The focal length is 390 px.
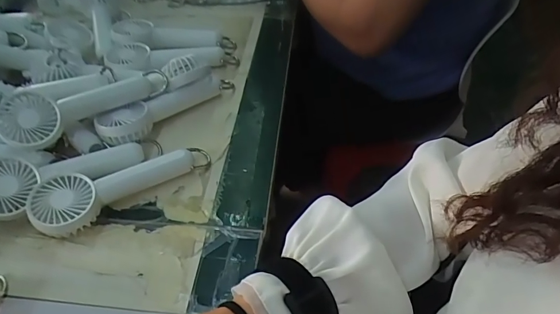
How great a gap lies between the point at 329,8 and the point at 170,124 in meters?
0.367

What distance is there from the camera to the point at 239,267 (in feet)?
1.107

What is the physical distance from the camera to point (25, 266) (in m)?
0.339

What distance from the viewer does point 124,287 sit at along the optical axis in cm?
32.7

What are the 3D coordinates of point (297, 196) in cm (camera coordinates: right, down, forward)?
(4.9, 11.1, 109.1)

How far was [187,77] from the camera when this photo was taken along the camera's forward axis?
1.450 ft

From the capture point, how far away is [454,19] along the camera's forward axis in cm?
54.8

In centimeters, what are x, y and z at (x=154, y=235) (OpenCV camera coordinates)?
(-11.5, 7.2, 35.8)

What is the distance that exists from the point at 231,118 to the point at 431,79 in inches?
14.16

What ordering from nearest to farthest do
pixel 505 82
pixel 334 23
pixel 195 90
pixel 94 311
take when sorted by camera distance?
pixel 94 311 < pixel 195 90 < pixel 334 23 < pixel 505 82

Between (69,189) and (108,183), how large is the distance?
0.107 ft

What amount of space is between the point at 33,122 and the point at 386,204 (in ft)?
1.126

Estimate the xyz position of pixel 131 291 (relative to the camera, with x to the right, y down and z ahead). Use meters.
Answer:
(-0.124, 0.112, 0.325)

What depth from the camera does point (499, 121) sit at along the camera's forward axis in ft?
5.198

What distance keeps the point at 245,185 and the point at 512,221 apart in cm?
24.8

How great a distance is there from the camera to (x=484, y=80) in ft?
4.772

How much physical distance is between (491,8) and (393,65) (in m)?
0.163

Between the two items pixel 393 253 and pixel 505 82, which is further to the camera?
pixel 505 82

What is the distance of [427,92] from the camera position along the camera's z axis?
65.5cm

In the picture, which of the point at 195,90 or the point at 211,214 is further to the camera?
the point at 195,90

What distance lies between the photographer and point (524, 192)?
0.204m

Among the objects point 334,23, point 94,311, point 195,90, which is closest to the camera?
point 94,311

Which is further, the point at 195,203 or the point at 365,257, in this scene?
the point at 195,203
